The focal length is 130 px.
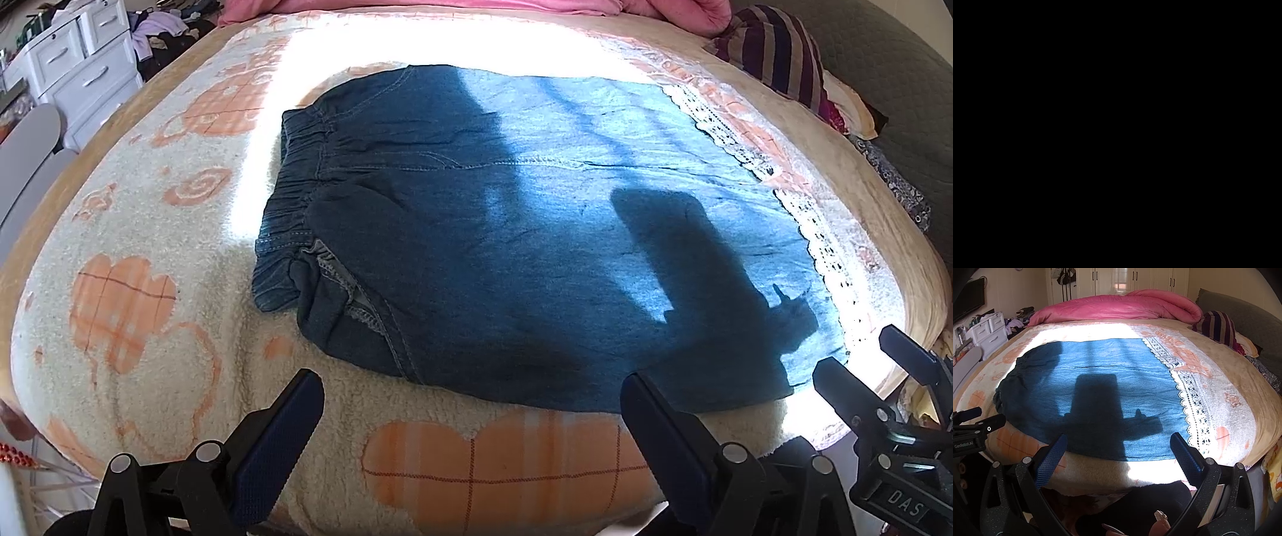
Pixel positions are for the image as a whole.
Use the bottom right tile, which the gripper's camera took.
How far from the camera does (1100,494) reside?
0.135m

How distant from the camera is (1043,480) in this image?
0.060 meters

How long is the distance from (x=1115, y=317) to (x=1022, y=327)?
4.946 feet

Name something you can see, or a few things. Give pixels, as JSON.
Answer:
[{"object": "lace hem", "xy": [1189, 396]}]

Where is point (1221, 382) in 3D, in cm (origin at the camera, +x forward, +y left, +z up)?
(28.2, -30.8, 5.1)

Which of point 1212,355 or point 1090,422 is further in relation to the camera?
point 1212,355

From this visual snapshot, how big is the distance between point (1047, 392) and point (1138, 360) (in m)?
0.236

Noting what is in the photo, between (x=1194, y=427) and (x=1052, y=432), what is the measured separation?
235mm

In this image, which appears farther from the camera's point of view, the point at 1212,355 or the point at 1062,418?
the point at 1212,355

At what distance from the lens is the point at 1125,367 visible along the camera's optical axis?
0.292 m

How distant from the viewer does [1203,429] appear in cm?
18.0

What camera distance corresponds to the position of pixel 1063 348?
0.358 metres

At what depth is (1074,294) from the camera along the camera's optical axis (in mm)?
2219

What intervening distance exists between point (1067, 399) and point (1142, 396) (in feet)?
0.454

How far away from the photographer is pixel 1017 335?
658mm

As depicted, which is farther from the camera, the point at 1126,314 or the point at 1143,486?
the point at 1126,314

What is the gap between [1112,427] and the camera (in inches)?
7.34

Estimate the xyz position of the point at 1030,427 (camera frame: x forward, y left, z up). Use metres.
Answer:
(0.177, 0.151, -0.049)
